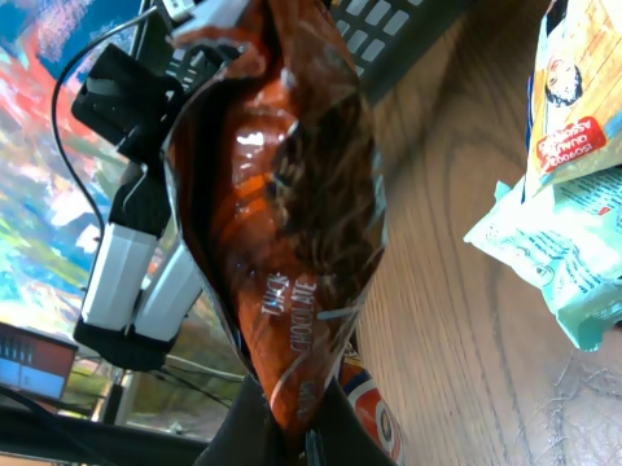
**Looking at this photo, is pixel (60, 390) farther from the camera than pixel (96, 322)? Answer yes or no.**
yes

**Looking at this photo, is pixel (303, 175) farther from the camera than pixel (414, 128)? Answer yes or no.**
no

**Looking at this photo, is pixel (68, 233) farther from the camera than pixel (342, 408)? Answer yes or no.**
yes

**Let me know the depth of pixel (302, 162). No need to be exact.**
~0.06 metres

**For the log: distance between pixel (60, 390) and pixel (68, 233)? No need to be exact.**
~0.67 metres

